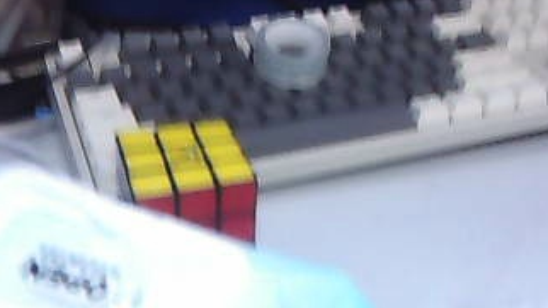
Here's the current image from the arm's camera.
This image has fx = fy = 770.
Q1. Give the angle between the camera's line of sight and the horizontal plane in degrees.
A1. 32

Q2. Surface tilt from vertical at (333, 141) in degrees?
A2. 45

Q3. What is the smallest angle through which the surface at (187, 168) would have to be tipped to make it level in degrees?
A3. 0

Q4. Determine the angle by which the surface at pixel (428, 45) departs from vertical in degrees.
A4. 79

